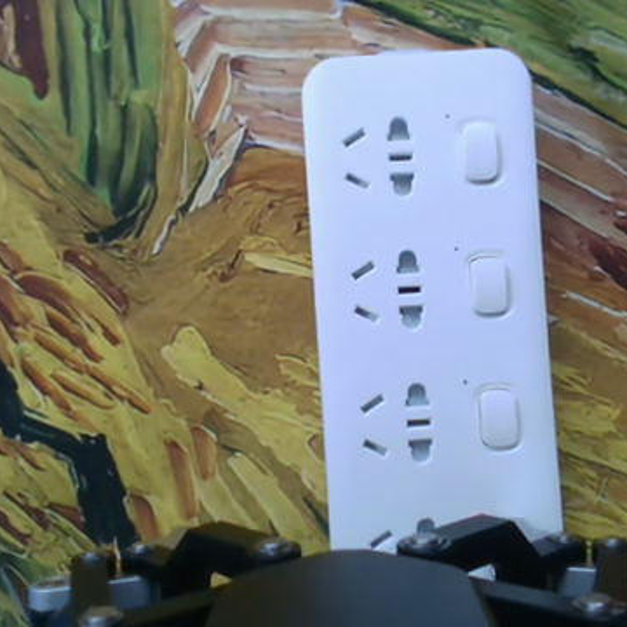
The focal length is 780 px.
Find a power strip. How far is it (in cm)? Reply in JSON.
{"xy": [417, 115], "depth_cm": 24.8}
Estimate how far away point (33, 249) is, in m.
0.270
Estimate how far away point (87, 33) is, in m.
0.272
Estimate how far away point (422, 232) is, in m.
0.247
